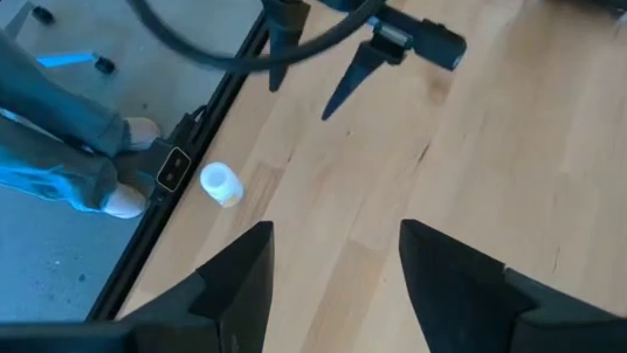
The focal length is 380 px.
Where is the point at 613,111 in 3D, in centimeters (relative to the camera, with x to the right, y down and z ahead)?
(34.9, -7.6, 43.9)

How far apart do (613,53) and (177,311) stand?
1.925 feet

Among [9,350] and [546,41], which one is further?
[546,41]

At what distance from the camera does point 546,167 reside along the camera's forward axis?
42.4 centimetres

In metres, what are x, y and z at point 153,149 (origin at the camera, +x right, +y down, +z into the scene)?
(-0.169, -0.029, 0.395)

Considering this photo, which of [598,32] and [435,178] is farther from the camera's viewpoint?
[598,32]

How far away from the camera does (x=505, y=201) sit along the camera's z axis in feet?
1.363

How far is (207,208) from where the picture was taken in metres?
0.432

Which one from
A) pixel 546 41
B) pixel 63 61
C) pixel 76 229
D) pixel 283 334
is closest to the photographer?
pixel 283 334

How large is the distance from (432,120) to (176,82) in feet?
4.133

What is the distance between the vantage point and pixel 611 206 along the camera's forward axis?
40.8cm

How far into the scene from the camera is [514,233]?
405 millimetres

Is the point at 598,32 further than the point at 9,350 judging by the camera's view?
Yes

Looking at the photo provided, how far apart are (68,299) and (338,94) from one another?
1358 mm

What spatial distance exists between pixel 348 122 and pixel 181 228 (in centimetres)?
22.9

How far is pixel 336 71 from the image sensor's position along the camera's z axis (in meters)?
0.475

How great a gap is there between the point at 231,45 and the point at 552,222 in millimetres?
1376

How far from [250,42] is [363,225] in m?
0.277

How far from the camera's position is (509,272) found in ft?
0.240

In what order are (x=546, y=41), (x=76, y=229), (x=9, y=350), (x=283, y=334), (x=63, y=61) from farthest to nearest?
(x=63, y=61)
(x=76, y=229)
(x=546, y=41)
(x=283, y=334)
(x=9, y=350)

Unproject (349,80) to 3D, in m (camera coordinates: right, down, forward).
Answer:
(0.026, -0.071, 0.279)

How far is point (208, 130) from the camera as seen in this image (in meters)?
0.458

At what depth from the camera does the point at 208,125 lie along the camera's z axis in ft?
1.510
